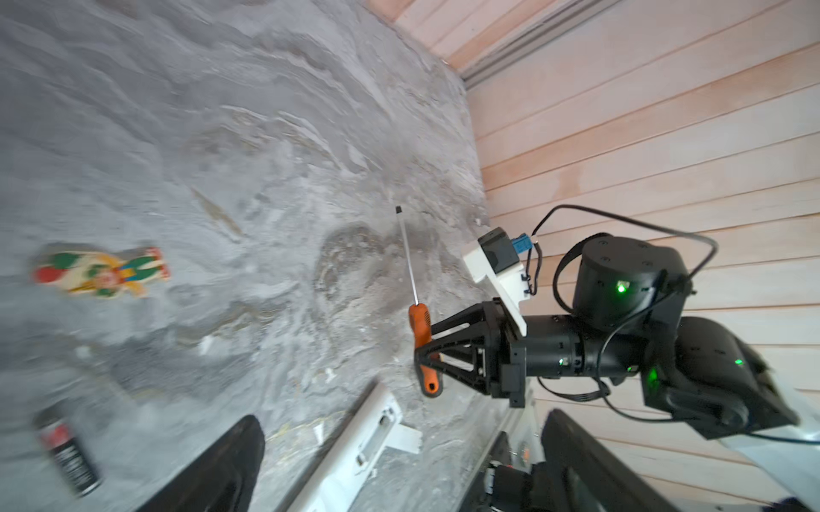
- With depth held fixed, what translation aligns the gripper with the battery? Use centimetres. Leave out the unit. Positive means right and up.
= -17.6, -7.4
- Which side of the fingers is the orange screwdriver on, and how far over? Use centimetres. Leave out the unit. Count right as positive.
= 3.2
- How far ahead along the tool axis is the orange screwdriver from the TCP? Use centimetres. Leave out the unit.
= 16.1
